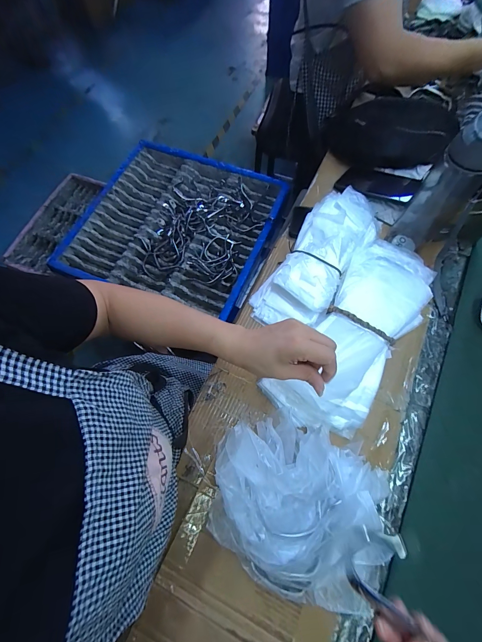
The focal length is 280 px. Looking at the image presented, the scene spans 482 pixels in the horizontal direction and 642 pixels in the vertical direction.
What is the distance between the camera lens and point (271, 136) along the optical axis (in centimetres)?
105.3

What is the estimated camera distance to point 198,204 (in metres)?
0.900

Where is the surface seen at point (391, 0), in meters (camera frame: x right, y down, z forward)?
(0.268, -0.569, 0.553)

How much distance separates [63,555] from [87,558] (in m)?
0.019

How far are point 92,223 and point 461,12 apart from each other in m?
1.169

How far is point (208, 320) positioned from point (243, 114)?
1.993 metres

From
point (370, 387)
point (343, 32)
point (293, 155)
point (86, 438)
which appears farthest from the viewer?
point (293, 155)

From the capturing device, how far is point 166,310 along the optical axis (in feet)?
1.237

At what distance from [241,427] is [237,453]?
3.3 cm

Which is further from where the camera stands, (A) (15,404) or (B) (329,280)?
(B) (329,280)

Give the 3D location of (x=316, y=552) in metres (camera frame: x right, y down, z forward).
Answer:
(0.087, 0.270, 0.315)

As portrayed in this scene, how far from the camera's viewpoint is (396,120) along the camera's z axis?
611mm

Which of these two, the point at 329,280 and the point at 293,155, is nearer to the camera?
the point at 329,280

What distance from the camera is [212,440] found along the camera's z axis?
45.5 cm

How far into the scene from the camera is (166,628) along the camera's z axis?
1.152ft

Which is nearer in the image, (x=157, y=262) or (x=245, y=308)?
(x=245, y=308)

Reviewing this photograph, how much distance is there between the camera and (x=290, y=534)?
1.098ft

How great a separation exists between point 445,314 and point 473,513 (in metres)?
0.348

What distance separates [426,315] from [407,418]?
189mm

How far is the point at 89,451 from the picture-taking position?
8.78 inches

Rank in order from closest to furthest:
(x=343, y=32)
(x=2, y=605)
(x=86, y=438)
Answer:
(x=2, y=605) < (x=86, y=438) < (x=343, y=32)

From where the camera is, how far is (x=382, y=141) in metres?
0.633

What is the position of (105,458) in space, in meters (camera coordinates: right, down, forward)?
(-0.116, 0.118, 0.234)
